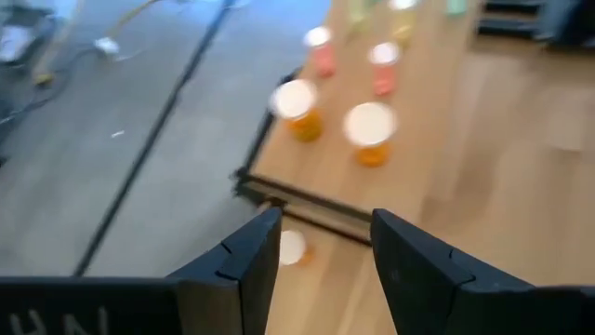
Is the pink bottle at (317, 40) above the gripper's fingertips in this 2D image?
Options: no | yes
yes
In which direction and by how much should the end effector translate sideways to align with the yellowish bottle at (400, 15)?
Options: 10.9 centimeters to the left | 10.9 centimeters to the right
10.9 centimeters to the right
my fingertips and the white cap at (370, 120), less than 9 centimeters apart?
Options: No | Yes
No
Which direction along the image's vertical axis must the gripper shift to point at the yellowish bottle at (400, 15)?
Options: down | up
up
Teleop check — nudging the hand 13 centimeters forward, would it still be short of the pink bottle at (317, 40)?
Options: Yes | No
Yes
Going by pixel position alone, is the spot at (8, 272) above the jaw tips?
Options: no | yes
no
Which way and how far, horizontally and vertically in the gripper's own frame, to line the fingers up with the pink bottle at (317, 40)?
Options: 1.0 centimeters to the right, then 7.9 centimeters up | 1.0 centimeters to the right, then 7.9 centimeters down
1.0 centimeters to the right, then 7.9 centimeters up
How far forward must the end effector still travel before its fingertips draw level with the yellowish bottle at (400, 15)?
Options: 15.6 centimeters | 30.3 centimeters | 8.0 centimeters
30.3 centimeters
